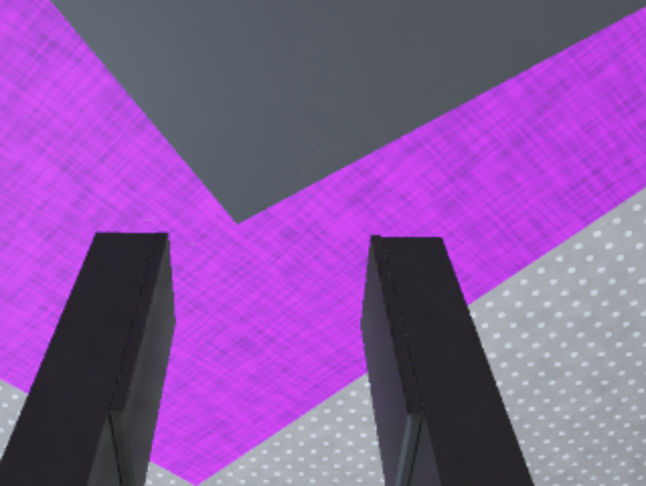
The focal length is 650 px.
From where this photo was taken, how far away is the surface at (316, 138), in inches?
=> Around 16.7 in.
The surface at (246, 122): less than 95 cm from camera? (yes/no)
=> Yes.
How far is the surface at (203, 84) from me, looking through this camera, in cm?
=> Around 39.6 cm.
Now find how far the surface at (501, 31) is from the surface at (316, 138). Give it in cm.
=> Around 13.2 cm.
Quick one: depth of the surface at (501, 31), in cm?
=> Around 38.7 cm.
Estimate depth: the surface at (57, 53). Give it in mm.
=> Around 380 mm.
